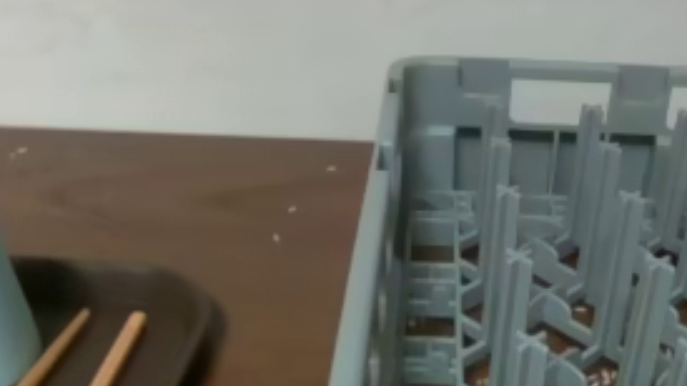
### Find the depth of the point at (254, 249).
476 millimetres

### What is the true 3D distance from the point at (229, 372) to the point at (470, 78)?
209 millimetres

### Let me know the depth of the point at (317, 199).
530 millimetres

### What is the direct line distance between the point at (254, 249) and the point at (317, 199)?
70 millimetres

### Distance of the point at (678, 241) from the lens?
449 millimetres

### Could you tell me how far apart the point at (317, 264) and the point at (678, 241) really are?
207 millimetres

